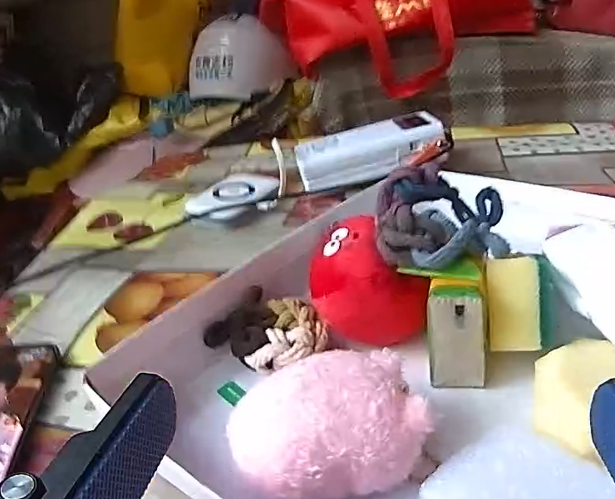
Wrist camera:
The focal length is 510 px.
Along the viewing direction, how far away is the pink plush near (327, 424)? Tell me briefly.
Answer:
Around 167 millimetres.
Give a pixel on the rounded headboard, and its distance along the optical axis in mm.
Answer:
I can't answer that: there isn't a rounded headboard in the photo.
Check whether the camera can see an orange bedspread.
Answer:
no
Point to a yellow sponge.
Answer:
(567, 396)
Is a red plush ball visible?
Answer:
yes
